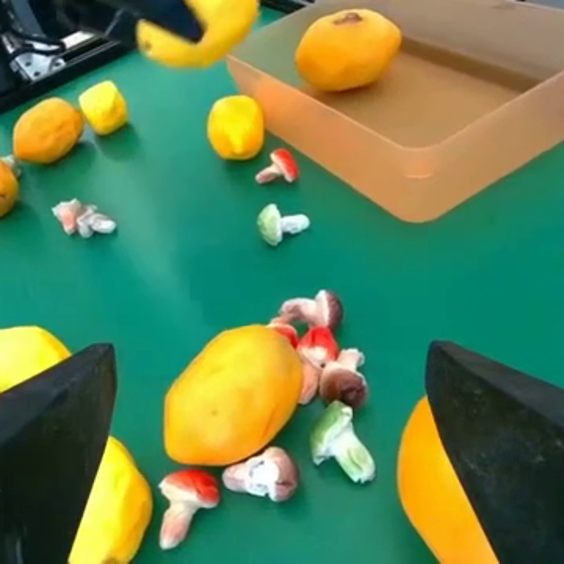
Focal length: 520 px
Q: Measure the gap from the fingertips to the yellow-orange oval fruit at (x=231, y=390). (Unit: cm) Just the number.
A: 13.1
